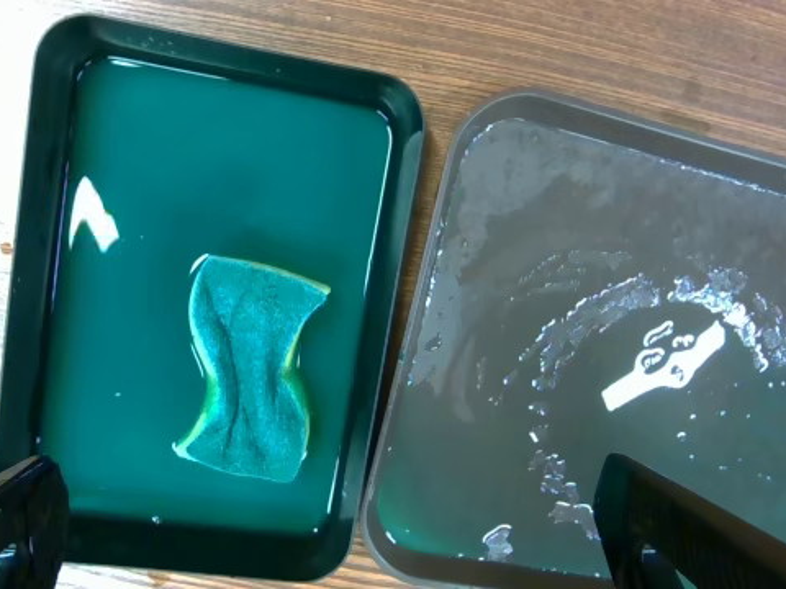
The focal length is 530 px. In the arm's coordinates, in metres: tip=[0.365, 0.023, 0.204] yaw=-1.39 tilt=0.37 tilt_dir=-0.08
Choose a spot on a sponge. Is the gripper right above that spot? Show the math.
Sponge: at (256, 301)
Where the gripper would land: (293, 327)
Error right in the image ≈ -0.019 m
Error up in the image ≈ 0.014 m
Image right, in the arm's axes = (cos(yaw), sin(yaw)) = (cos(-1.39), sin(-1.39)) = (0.180, -0.984)
Image up, in the arm's axes = (-sin(yaw), cos(yaw)) = (0.984, 0.180)
Move = error right × image right + error up × image up = -0.019 × (0.180, -0.984) + 0.014 × (0.984, 0.180) = (0.010, 0.021) m
Target = tip + move = (0.365, 0.023) + (0.010, 0.021) = (0.375, 0.044) m
Length of the move = √(0.010² + 0.021²) = 0.023 m
Lined up (within 0.02 m)? 0.023 ≥ 0.02, so no
